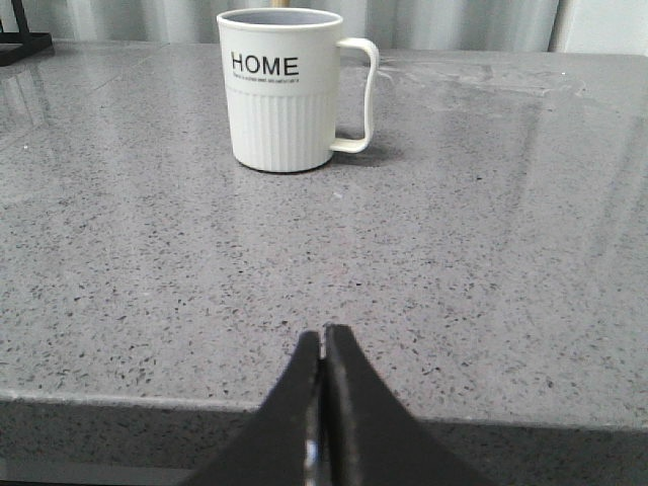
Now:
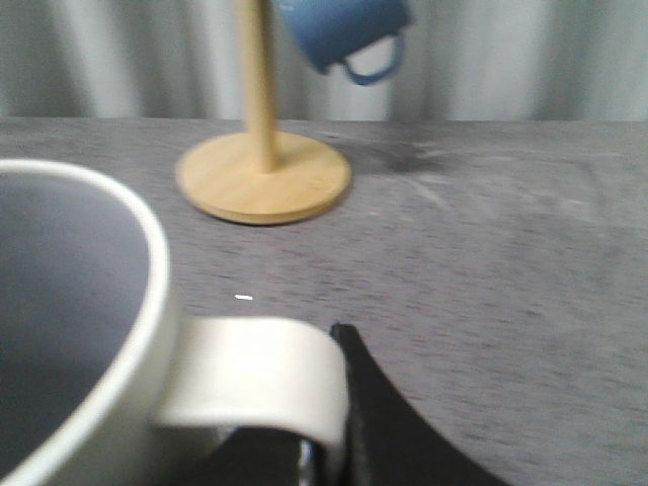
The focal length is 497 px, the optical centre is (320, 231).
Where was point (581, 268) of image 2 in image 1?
[462, 96]
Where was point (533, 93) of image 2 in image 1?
[463, 32]
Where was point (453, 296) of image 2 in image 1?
[386, 102]
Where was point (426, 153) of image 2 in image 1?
[386, 60]
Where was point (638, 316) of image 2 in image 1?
[484, 108]
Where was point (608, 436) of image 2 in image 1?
[448, 132]
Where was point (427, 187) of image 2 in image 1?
[384, 72]
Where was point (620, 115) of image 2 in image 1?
[524, 49]
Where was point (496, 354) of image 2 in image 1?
[403, 115]
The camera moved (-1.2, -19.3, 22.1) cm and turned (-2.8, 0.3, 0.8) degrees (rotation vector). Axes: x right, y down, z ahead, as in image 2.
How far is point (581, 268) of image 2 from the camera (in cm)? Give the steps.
In image 1: (462, 96)
Lens distortion: small
Without the rotation = (462, 96) rotated by (2.8, -0.3, -0.8) degrees = (459, 68)
Shift in y = 68 - 268 = -200 px
Pixels from centre = 68 - 231 = -163 px
Depth = (focal length · move down - pixels from centre · move ahead) / shift = (497 · (-19.3) - (-163) · 22.1) / (-200) = (-9592.1 - (-3602.3)) / (-200) = -5989.8 / (-200) = 29.9 cm
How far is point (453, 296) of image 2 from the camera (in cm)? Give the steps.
In image 1: (386, 102)
Lens distortion: small
Without the rotation = (386, 102) rotated by (2.8, -0.3, -0.8) degrees = (382, 75)
Shift in y = 75 - 296 = -221 px
Pixels from centre = 75 - 231 = -156 px
Depth = (focal length · move down - pixels from centre · move ahead) / shift = (497 · (-19.3) - (-156) · 22.1) / (-221) = (-9592.1 - (-3447.6)) / (-221) = -6144.5 / (-221) = 27.8 cm
